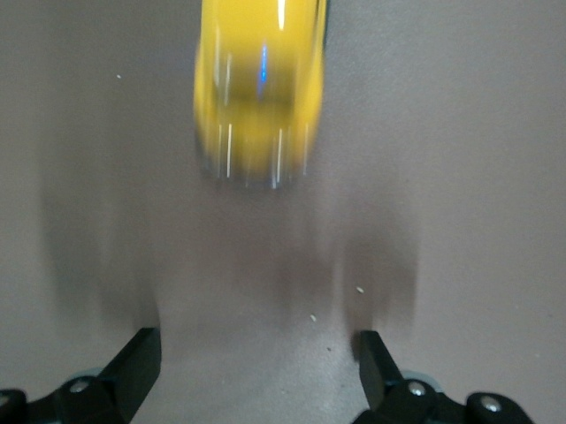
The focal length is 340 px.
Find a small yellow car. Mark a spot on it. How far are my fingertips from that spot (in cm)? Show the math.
Where the fingertips would meet: pixel (262, 337), depth ≈ 16.4 cm
Small yellow car: pixel (260, 55), depth ≈ 11.0 cm
Forward = object depth - fingertip depth = 11.0 - 16.4 = -5.4 cm
Right of the fingertips ≈ 0.3 cm
Down from the fingertips ≈ -11.1 cm
Straight-line distance = sqrt(forward^2 + right^2 + down^2) = sqrt((-5.4)^2 + 0.3^2 + (-11.1)^2) = 12.3 cm
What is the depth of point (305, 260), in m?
0.141
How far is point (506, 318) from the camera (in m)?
0.145
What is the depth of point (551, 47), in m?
0.135
